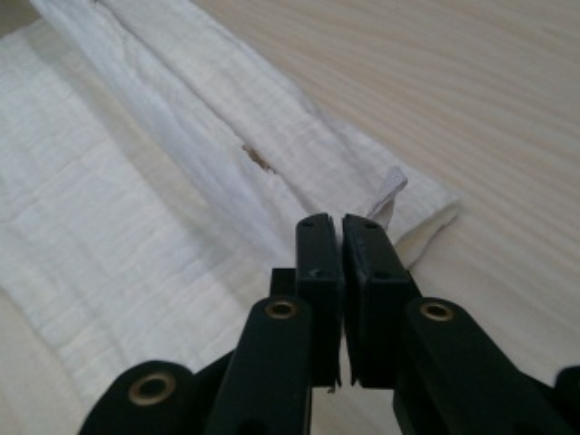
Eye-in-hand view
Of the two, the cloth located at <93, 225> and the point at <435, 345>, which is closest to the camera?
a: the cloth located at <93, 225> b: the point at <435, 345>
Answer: b
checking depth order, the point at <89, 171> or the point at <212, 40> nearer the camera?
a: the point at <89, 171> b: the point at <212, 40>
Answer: a
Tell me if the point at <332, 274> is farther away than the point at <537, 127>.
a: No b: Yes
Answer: a
